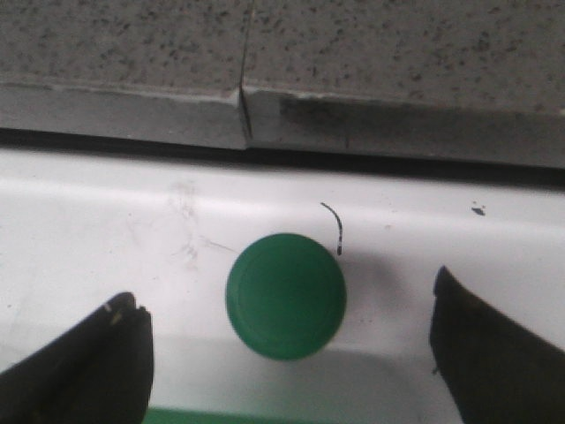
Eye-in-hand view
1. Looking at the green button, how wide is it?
about 0.037 m
